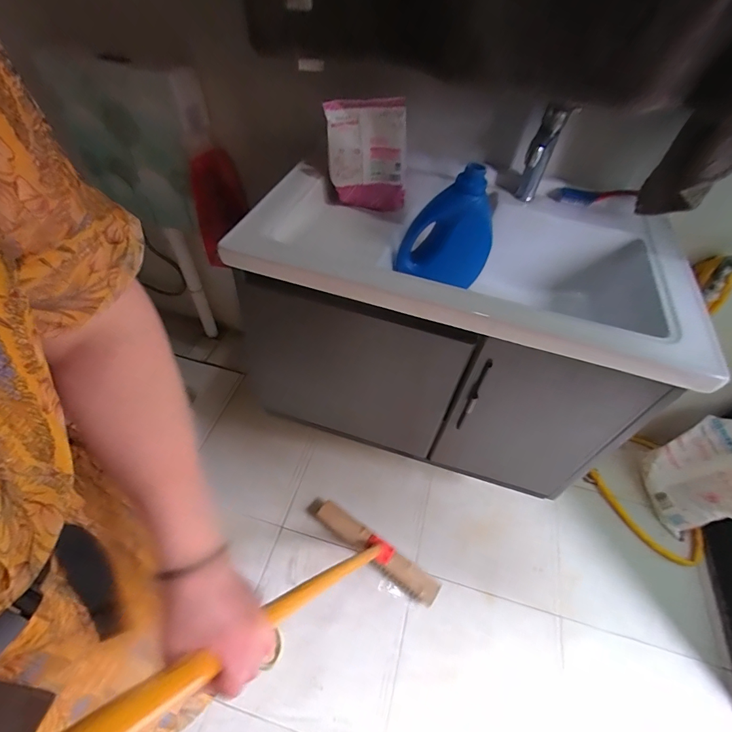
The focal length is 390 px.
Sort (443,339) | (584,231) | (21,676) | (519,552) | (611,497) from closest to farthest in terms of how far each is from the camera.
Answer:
(21,676)
(443,339)
(584,231)
(519,552)
(611,497)

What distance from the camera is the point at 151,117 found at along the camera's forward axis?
916 mm

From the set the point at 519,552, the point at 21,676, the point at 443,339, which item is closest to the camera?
the point at 21,676

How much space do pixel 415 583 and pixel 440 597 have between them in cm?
9.5

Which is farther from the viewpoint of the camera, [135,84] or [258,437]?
[258,437]

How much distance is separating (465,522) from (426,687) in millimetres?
410

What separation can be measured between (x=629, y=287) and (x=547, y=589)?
817mm

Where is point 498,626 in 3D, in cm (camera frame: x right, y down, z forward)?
(34.1, 67.1, 100.4)

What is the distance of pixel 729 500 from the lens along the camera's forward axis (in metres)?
1.075

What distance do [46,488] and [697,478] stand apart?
150.3 centimetres

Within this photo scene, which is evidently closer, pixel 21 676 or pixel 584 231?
pixel 21 676

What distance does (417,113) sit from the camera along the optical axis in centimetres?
89.2

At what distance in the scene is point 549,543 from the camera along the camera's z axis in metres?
1.145

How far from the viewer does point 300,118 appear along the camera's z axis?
833mm

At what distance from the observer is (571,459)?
79.6 cm

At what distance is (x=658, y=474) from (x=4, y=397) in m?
1.541

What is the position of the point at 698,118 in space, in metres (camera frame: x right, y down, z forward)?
(0.568, -0.423, 0.667)

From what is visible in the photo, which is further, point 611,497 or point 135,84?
point 611,497

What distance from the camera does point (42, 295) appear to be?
21.2 cm

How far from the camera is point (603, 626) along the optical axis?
1.031m

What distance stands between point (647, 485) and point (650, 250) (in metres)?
0.846

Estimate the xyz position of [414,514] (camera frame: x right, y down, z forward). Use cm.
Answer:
(14.6, 44.5, 117.4)

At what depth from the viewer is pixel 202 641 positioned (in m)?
0.296
